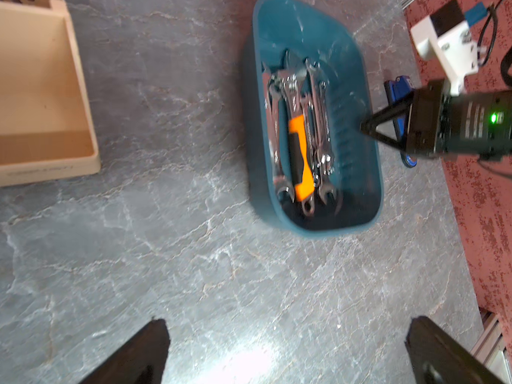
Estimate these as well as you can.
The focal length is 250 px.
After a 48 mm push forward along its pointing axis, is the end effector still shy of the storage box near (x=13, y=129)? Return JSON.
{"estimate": true}
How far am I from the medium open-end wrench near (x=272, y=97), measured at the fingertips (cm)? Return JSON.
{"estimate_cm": 27.9}
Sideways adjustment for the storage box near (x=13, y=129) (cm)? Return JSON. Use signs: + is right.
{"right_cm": -19.7}
